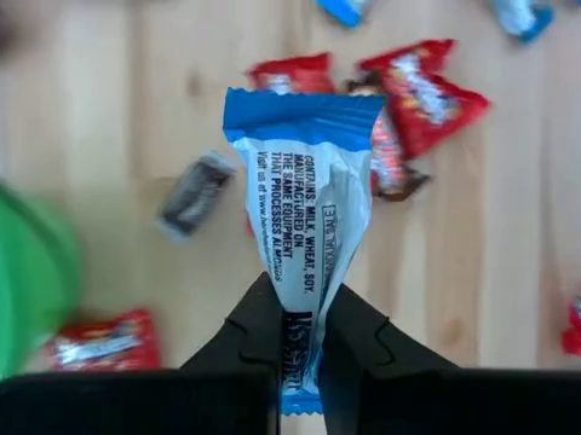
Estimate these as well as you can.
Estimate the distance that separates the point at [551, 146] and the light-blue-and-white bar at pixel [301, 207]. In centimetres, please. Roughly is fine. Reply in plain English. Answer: The light-blue-and-white bar at pixel [301, 207] lies at a distance from the point at [551, 146] of about 30 centimetres.
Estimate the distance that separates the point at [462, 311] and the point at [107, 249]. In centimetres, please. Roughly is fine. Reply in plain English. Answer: The point at [107, 249] lies at a distance from the point at [462, 311] of about 27 centimetres.
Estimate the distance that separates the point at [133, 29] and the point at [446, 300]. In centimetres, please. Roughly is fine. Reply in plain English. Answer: The point at [446, 300] lies at a distance from the point at [133, 29] of about 30 centimetres.
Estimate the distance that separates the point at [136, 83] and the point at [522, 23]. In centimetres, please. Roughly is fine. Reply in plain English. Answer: The point at [522, 23] lies at a distance from the point at [136, 83] of about 28 centimetres.
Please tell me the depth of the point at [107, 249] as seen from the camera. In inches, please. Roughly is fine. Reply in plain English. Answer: From where the picture was taken, the point at [107, 249] is about 11 inches away.
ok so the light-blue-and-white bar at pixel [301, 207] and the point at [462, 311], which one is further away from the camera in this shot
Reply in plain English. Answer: Of the two, the light-blue-and-white bar at pixel [301, 207] and the point at [462, 311], the farther is the point at [462, 311].
